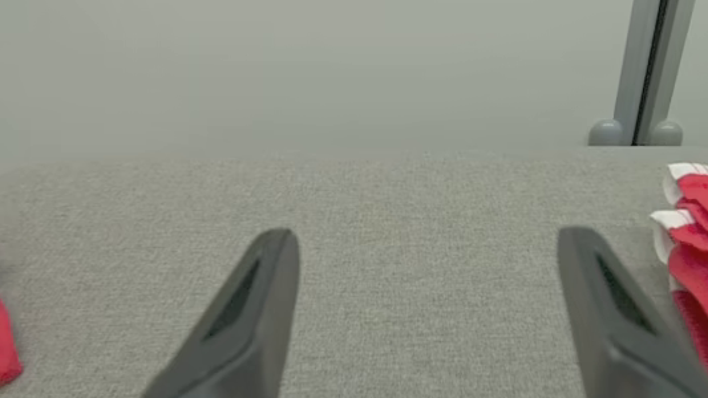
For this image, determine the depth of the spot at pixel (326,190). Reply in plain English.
The distance from the camera to the spot at pixel (326,190) is 40.9 centimetres.
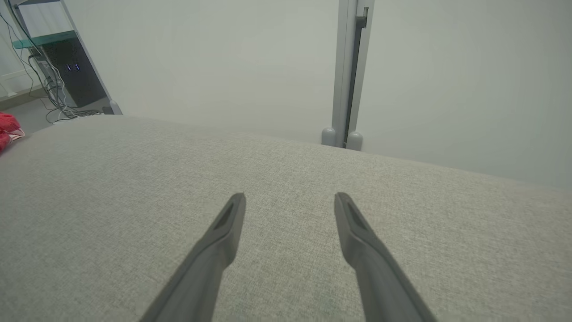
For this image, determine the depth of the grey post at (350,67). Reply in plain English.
The distance from the camera to the grey post at (350,67) is 49.8 centimetres.
